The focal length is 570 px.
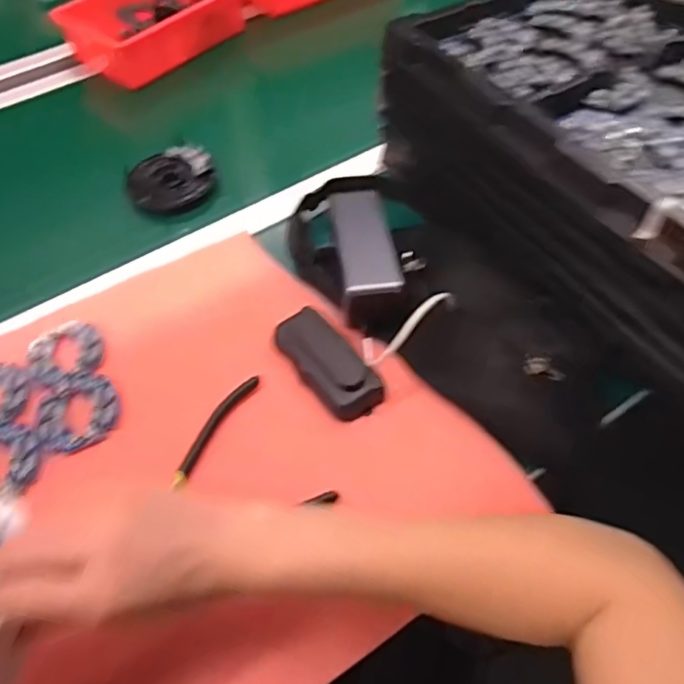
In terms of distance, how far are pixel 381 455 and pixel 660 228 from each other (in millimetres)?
251

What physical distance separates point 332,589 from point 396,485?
12.5 cm

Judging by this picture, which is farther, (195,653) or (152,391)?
(152,391)

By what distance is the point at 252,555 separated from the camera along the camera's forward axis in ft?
1.027

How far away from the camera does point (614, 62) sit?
1.715ft

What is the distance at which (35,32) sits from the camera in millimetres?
1157

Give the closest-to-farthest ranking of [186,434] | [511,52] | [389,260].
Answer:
[186,434] → [389,260] → [511,52]

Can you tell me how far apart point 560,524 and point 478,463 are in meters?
0.087

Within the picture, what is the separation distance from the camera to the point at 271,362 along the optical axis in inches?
19.03

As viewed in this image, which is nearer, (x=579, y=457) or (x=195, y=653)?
(x=195, y=653)

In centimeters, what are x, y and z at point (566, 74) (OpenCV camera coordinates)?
(19.9, -24.1, 51.8)

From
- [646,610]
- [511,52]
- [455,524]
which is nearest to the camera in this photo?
[646,610]

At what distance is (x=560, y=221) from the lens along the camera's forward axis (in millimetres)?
465

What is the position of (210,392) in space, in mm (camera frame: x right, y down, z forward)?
(-111, 42, 467)

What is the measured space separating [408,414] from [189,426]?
0.174 metres

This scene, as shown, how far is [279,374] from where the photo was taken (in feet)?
1.567

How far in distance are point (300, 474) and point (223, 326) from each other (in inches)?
6.09

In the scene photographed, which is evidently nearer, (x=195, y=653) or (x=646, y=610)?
(x=646, y=610)

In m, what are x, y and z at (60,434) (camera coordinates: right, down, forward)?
(-0.229, 0.075, 0.446)

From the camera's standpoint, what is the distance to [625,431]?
2.178ft

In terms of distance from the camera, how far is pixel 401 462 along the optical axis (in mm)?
444

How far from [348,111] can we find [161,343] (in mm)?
696

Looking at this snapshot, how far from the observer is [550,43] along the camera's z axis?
0.558 meters
